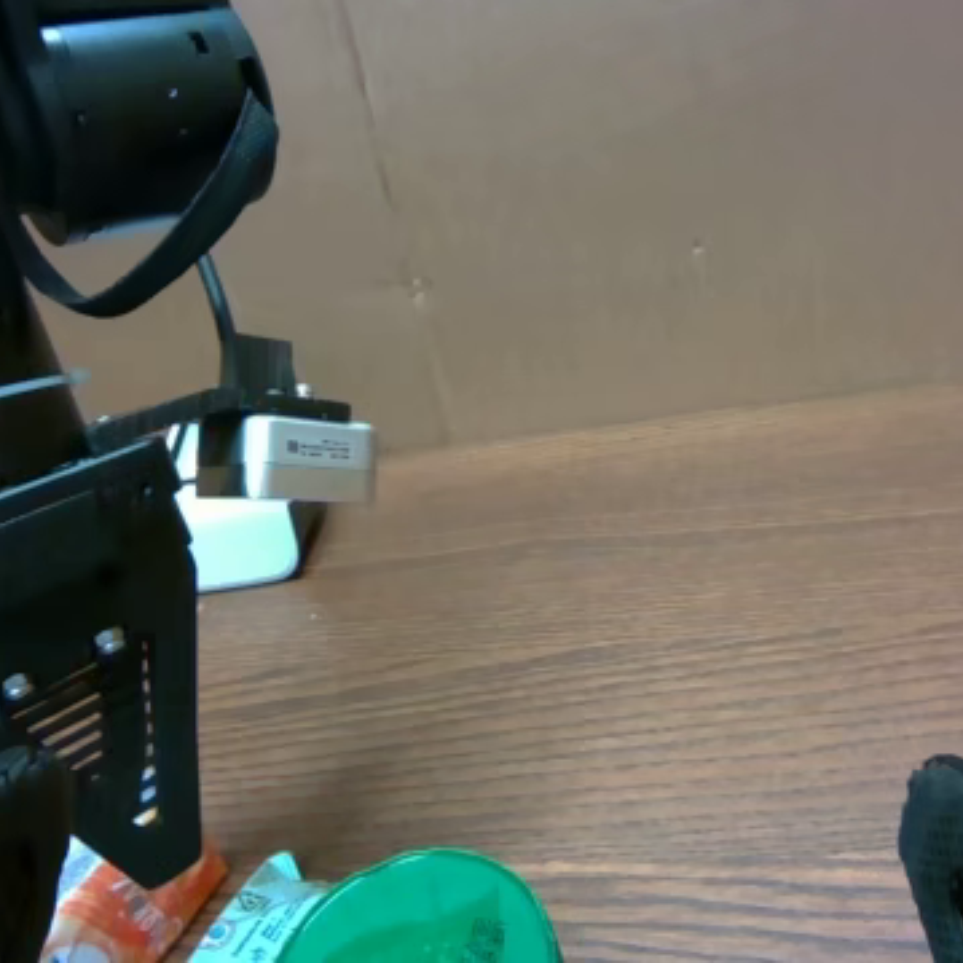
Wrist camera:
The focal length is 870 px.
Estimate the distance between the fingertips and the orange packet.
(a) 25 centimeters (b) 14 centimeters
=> (a) 25 centimeters
